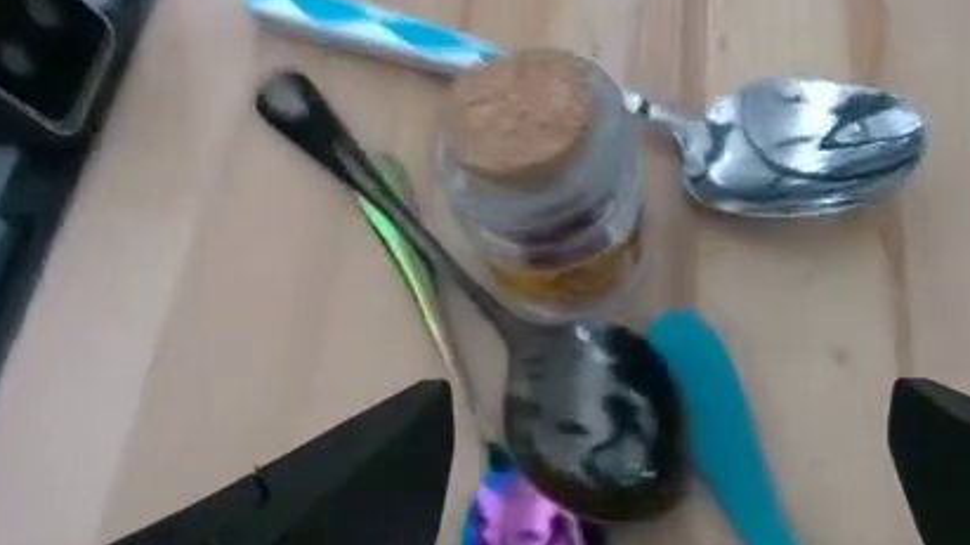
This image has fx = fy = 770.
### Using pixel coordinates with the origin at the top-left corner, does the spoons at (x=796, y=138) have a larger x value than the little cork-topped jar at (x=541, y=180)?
yes

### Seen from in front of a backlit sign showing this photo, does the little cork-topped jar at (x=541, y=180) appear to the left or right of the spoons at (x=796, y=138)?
left

